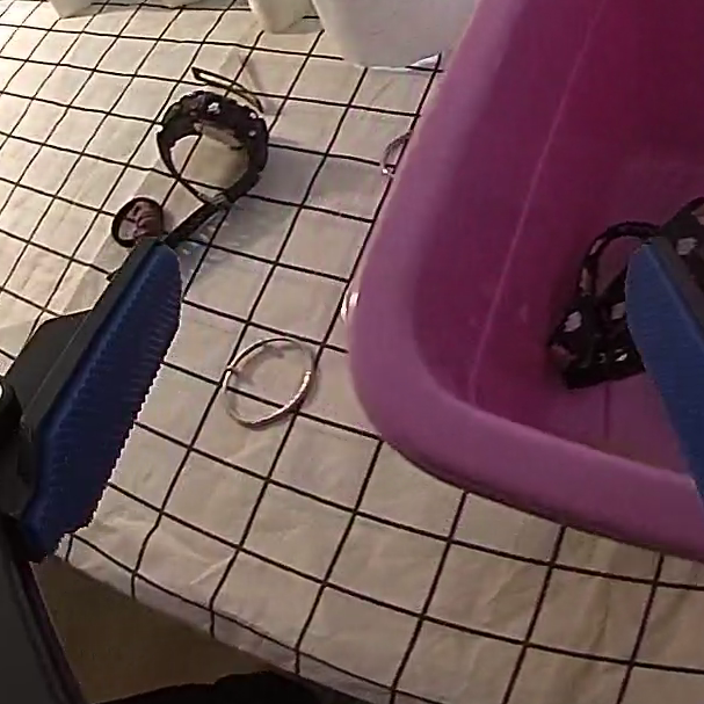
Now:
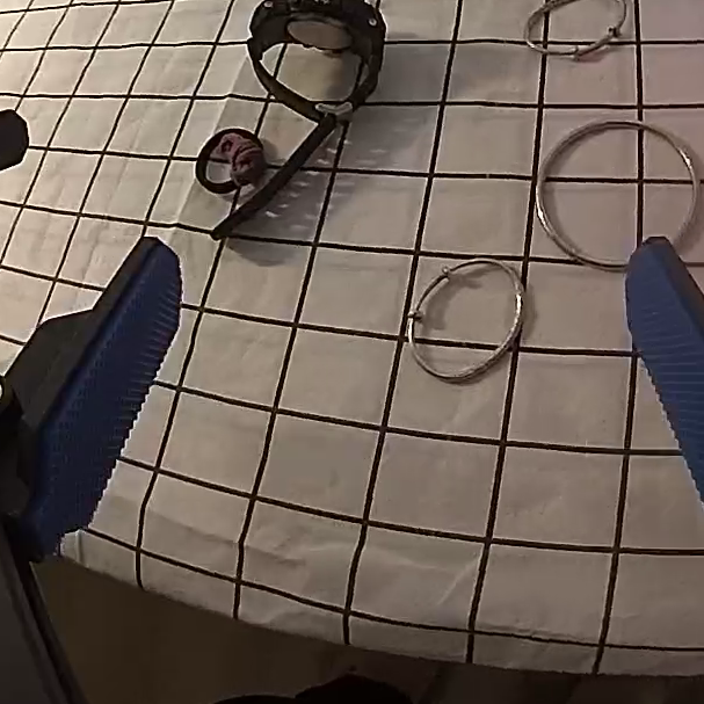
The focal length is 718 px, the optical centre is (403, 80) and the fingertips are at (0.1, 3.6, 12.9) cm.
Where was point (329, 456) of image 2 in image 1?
[150, 458]
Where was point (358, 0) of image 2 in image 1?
[247, 113]
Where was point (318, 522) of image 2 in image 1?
[135, 506]
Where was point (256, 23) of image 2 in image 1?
[166, 119]
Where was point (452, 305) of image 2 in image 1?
[261, 368]
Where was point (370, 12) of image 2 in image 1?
[252, 124]
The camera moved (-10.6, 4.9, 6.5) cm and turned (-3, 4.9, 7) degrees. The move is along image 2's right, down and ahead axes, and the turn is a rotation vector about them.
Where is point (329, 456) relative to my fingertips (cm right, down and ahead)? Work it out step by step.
Match in image 1: (150, 458)
Lens distortion: too large to triangulate
Depth by eye ~ 25.3 cm
Right of the camera ~ -2.9 cm
Down from the camera ~ 14.8 cm
Offset = (right, down, depth) - fingertips = (-2.9, 14.8, 25.3) - (0.1, 3.6, 12.9) = (-3.0, 11.2, 12.4) cm
Would the fingertips close on that exact spot? no
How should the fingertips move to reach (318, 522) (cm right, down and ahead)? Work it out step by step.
Match in image 1: (135, 506)
Lens distortion: too large to triangulate
Depth by eye ~ 23.7 cm
Right of the camera ~ -3.3 cm
Down from the camera ~ 17.0 cm
Offset = (right, down, depth) - fingertips = (-3.3, 17.0, 23.7) - (0.1, 3.6, 12.9) = (-3.4, 13.4, 10.8) cm
Would the fingertips close on that exact spot? no
